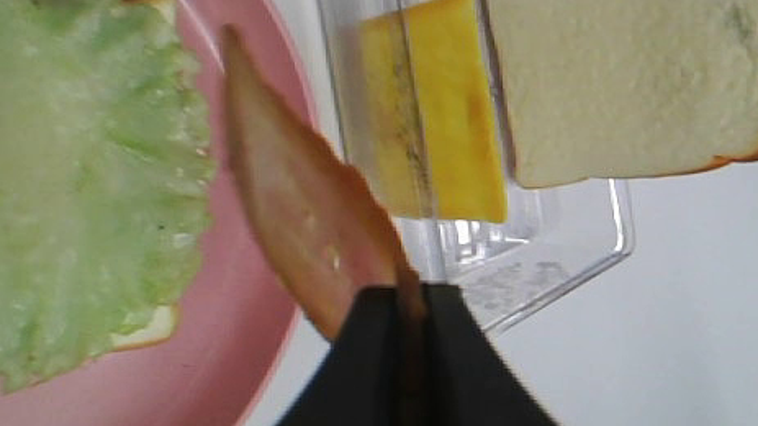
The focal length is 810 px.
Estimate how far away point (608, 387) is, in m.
0.46
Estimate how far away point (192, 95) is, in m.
0.26
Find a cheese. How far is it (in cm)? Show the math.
Pixel: (462, 176)
Edge pixels: (407, 10), (442, 219)
Size in pixels = sqrt((442 - 407)^2 + (219 - 10)^2) = 212 px
Actual size: about 7.6 cm
Depth = focal length * actual size / size in pixels = 810 * 7.6 / 212 = 29.0 cm
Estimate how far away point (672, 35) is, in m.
0.33
